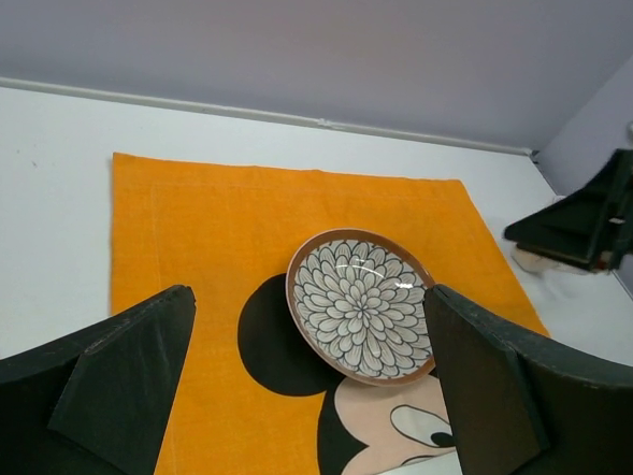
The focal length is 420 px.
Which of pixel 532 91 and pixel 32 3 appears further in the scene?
pixel 532 91

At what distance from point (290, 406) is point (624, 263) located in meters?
0.73

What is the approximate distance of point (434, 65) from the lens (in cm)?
71.4

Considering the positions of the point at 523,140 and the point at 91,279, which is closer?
the point at 91,279

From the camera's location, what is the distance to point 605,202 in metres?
0.35

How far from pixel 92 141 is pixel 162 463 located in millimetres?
399

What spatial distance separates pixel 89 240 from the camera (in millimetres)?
455

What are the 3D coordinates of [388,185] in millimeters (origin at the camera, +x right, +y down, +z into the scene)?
(117, -84, 680)

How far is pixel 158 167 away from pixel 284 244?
0.628 feet

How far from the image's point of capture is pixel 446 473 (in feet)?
1.39

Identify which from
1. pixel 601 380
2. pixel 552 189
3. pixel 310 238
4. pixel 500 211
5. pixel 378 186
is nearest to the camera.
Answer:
pixel 601 380

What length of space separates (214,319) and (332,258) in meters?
0.17

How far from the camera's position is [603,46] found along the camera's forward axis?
2.487 feet

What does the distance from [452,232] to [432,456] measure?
346mm

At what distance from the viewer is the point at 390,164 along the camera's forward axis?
0.72 m

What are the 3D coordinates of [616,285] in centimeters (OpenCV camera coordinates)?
(53.8, 8.6, 73.3)

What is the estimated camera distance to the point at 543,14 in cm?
67.8

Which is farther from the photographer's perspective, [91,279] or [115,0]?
[115,0]

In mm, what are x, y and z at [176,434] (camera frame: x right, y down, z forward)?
(-123, 173, 366)

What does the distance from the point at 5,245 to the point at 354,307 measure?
0.37m

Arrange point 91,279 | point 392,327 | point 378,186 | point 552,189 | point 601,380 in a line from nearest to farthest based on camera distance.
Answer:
1. point 601,380
2. point 91,279
3. point 392,327
4. point 378,186
5. point 552,189

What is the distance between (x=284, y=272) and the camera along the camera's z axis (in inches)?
19.96

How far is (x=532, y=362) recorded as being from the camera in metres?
0.07
